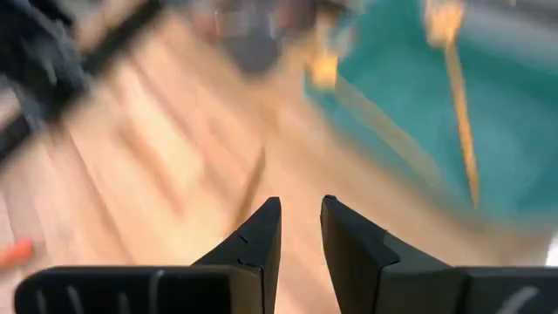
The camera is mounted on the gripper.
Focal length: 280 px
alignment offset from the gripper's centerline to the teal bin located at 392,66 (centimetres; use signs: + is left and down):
(-11.5, -4.1)
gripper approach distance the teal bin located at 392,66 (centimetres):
22.5
